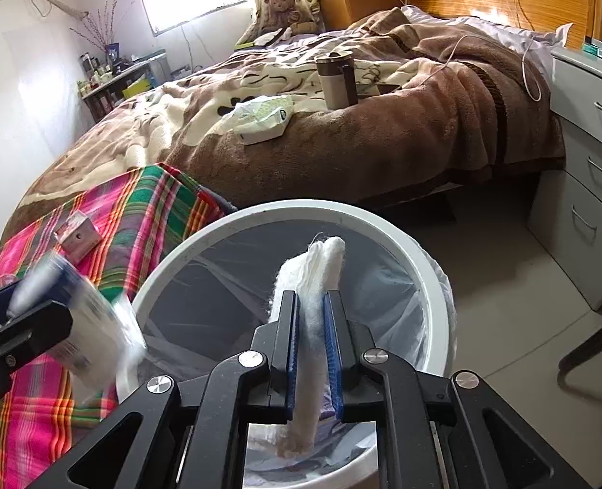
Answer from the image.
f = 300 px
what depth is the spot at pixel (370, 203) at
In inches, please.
22.7 inches

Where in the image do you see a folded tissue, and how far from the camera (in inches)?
(317, 293), 4.9 inches

